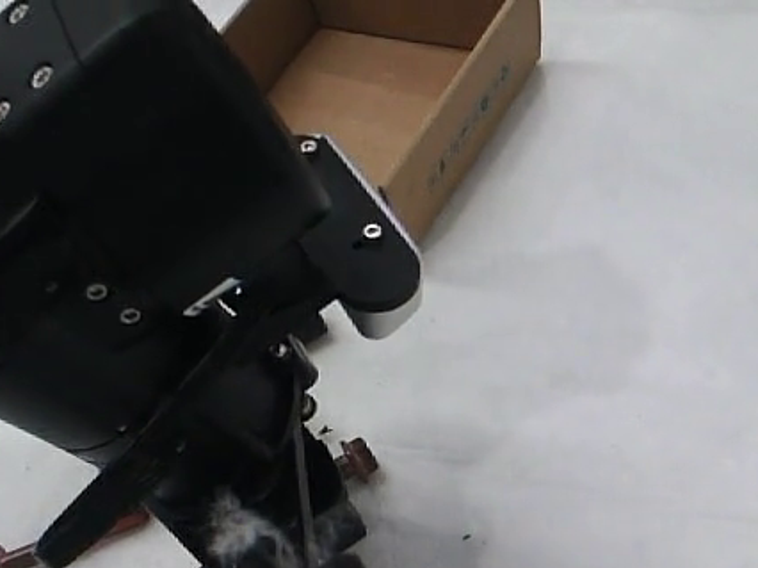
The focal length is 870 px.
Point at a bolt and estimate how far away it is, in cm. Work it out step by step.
Position in the image: (358, 463)
Endpoints: (346, 442), (366, 482)
Apparent span = √((366 - 346)² + (482 - 442)²) = 45 px
Actual span ≈ 1.9 cm
Depth = focal length × actual span / apparent span = 870 × 1.9 / 45 = 36.7 cm
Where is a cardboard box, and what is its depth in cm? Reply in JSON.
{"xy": [410, 81], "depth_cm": 49.9}
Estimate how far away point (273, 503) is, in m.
0.263
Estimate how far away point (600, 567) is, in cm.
32.6
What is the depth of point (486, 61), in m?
0.427
